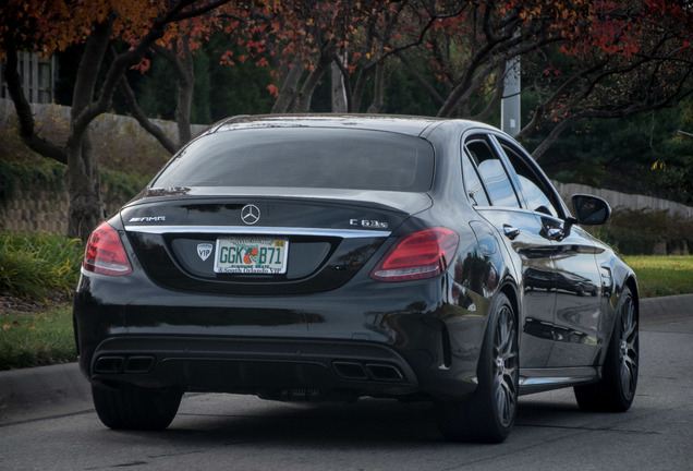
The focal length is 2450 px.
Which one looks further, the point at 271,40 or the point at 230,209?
the point at 271,40

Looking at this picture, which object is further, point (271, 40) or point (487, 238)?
point (271, 40)

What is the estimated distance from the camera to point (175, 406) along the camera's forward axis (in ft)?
42.3

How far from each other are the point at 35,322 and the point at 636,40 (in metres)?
16.1

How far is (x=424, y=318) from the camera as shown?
34.8ft

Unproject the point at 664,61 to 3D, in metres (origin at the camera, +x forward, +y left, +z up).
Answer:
(36.28, -4.70, 2.57)

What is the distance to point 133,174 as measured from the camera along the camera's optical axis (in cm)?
5044

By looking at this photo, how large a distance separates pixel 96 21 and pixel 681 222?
5362cm

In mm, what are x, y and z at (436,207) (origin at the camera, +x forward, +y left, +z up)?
(11223, -412, 127)

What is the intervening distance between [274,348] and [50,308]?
39.7ft

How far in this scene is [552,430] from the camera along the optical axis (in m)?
13.2

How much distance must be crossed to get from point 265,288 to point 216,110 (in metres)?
60.4

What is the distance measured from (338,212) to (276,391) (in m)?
0.86

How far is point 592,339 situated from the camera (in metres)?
14.4

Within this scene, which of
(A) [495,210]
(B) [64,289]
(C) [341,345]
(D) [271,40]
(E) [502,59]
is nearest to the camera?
(C) [341,345]

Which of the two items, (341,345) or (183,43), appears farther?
(183,43)

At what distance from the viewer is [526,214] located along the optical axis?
1345 cm

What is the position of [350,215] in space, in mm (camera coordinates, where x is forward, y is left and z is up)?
(10811, -17, 89)

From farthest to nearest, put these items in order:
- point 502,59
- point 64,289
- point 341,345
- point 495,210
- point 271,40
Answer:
point 271,40 → point 502,59 → point 64,289 → point 495,210 → point 341,345

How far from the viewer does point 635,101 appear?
3692 centimetres

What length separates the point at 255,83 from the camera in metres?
70.7

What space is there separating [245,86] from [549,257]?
5645 centimetres

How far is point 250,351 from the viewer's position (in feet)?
34.9
